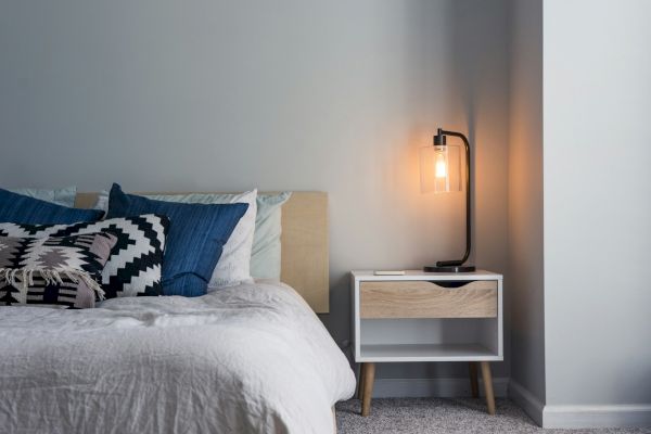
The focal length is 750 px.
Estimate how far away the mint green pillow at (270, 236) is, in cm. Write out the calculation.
Endpoints: (274, 193), (265, 279)
True size ≈ 35.6 cm
Size in pixels = √((274 - 265)² + (279 - 193)²) = 86 px
Distance from the camera = focal length × true size / size in pixels = 750 × 35.6 / 86 = 310.5 cm
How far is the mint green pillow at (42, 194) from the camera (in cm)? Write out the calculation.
Endpoints: (9, 190), (76, 190)
True size ≈ 27.9 cm
Size in pixels = 76 - 9 = 67 px
Distance from the camera = focal length × true size / size in pixels = 750 × 27.9 / 67 = 312.3 cm
